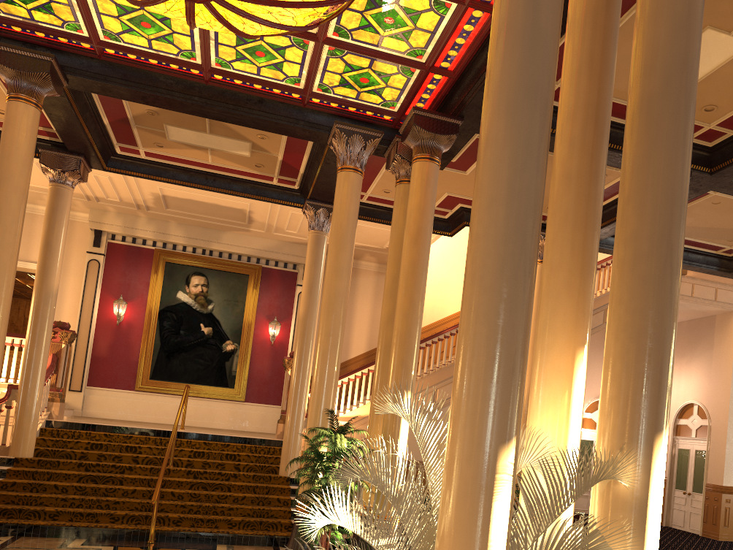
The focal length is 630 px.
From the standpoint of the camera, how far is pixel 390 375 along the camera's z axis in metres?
7.73

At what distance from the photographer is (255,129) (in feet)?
33.5

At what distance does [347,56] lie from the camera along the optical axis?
793 centimetres

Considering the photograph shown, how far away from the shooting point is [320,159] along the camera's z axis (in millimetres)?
10438

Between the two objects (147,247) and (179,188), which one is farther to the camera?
(147,247)

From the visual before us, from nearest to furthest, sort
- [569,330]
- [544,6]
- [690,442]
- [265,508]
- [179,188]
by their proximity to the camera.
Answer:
[544,6] → [569,330] → [265,508] → [179,188] → [690,442]

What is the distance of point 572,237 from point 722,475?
45.2 ft

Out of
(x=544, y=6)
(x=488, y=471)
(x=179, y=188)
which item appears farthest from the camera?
(x=179, y=188)

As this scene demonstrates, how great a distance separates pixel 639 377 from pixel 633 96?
151 cm

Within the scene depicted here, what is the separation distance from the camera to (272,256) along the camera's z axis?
16.4m

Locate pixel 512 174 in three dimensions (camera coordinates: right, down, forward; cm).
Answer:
(68, -47, 306)

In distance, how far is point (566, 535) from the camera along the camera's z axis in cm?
300

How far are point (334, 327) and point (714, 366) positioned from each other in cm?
1193

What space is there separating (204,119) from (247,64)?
1.94 metres

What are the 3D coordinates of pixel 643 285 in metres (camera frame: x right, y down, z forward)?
(1.39, 0.05, 3.13)

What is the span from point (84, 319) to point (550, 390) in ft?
45.6

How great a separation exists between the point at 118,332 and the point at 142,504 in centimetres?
682

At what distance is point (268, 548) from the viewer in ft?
30.0

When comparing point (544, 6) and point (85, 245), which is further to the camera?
point (85, 245)

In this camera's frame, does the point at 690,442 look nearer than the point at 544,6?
No

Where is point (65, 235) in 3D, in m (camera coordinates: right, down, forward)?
(-4.96, -0.59, 11.20)

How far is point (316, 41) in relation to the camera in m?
7.64

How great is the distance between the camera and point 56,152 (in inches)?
440
